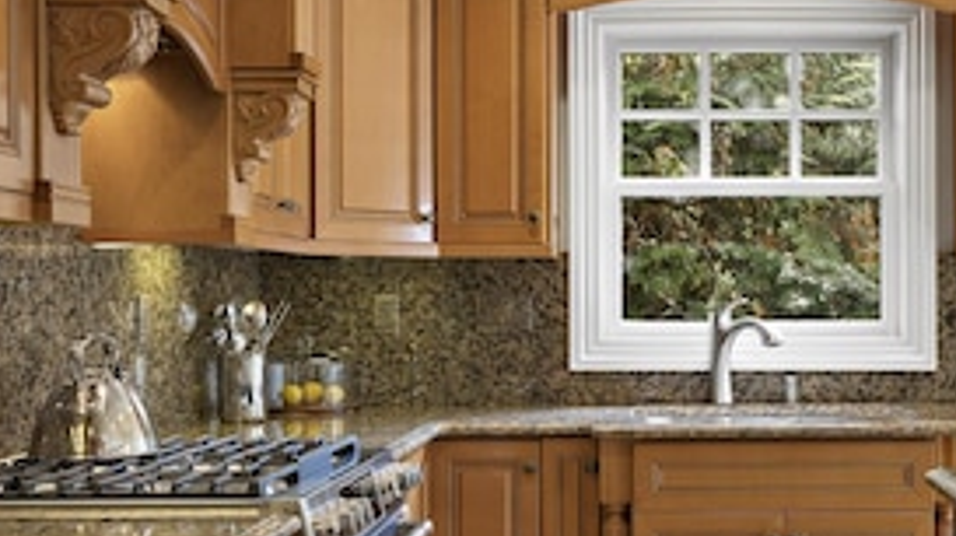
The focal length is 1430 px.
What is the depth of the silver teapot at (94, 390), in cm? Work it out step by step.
Edge pixels: (30, 437), (158, 437)
Real span: about 22.7 cm
Span in pixels = 158 - 30 = 128 px
Distance = focal length * real span / span in pixels = 1430 * 22.7 / 128 = 253.6 cm
